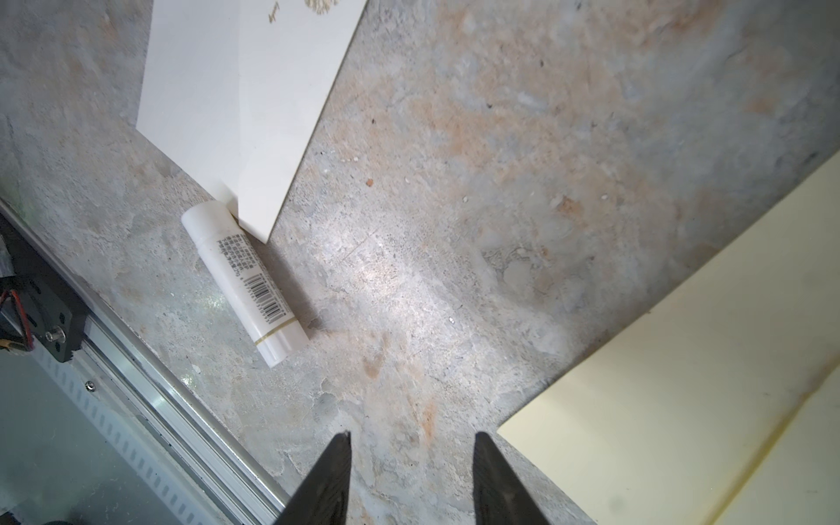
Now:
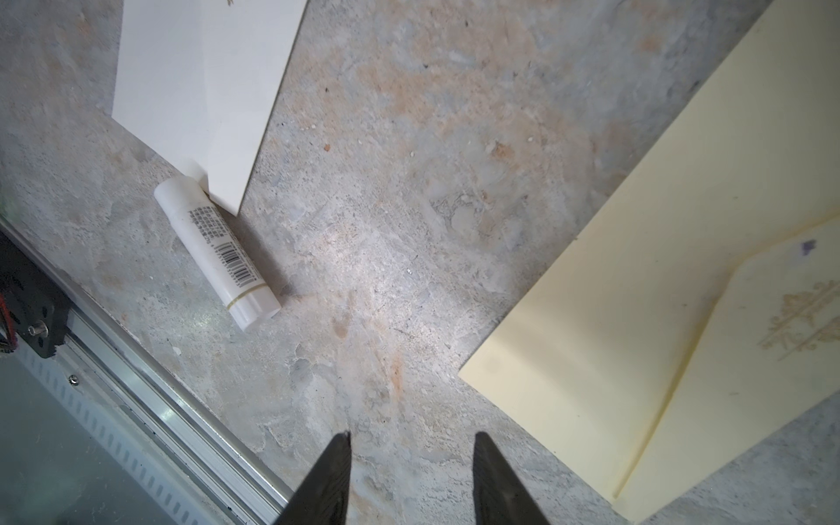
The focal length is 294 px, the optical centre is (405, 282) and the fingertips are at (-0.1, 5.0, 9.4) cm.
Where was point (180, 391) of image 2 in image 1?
[198, 408]
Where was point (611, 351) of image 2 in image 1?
[675, 428]
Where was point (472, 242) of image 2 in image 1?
[525, 298]
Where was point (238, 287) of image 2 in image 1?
[267, 323]
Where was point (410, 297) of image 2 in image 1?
[450, 346]
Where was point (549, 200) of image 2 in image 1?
[618, 264]
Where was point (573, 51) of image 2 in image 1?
[666, 105]
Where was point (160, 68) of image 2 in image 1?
[190, 81]
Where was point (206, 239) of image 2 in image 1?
[235, 271]
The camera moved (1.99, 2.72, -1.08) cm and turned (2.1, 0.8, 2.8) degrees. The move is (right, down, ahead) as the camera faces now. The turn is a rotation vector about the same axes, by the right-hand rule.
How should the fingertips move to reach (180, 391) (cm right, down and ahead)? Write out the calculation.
Match in image 1: (198, 408)
Lens distortion: small
With the camera's turn undone = (198, 408) rotated by (-2.1, -0.8, -2.8) degrees = (195, 433)
Disparity in y = 433 - 391 = 42 px
Pixels from centre = 433 - 282 = 151 px
Depth = (focal length * move down - pixels from centre * move ahead) / disparity = (294 * 2.72 - 151 * (-1.08)) / 42 = (799.68 - (-163.08)) / 42 = 962.76 / 42 = 22.9 cm
Right of the camera ≈ -17.6 cm
Down from the camera ≈ 7.9 cm
Offset = (right, down, depth) - fingertips = (-17.6, 7.9, 22.9) - (-0.1, 5.0, 9.4) = (-17.5, 2.9, 13.5) cm
Would closing now pinch that exact spot? no
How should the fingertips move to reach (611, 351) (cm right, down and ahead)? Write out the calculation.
Match in image 1: (675, 428)
Lens distortion: small
With the camera's turn undone = (675, 428) rotated by (-2.1, -0.8, -2.8) degrees = (679, 426)
Disparity in y = 426 - 351 = 75 px
Pixels from centre = 426 - 282 = 144 px
Depth = (focal length * move down - pixels from centre * move ahead) / disparity = (294 * 2.72 - 144 * (-1.08)) / 75 = (799.68 - (-155.52)) / 75 = 955.2 / 75 = 12.7 cm
Right of the camera ≈ 8.9 cm
Down from the camera ≈ 2.8 cm
Offset = (right, down, depth) - fingertips = (8.9, 2.8, 12.7) - (-0.1, 5.0, 9.4) = (9.0, -2.2, 3.3) cm
Would closing now pinch that exact spot? no
